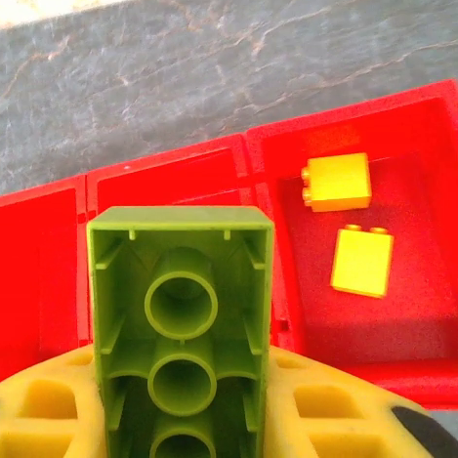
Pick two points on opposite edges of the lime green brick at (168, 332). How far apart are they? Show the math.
Physical span ≈ 3.1 cm
Edge pixels: (95, 332), (268, 332)
Apparent span = 268 - 95 = 173 px
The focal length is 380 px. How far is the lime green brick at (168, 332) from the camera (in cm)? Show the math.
Depth = focal length · physical span / apparent span = 380 · 3.1 / 173 = 6.8 cm
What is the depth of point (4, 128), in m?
0.44
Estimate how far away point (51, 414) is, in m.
0.07
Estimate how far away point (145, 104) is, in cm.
37.8
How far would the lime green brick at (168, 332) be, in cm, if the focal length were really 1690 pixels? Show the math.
Depth = focal length · physical span / apparent span = 1690 · 3.1 / 173 = 30.3 cm
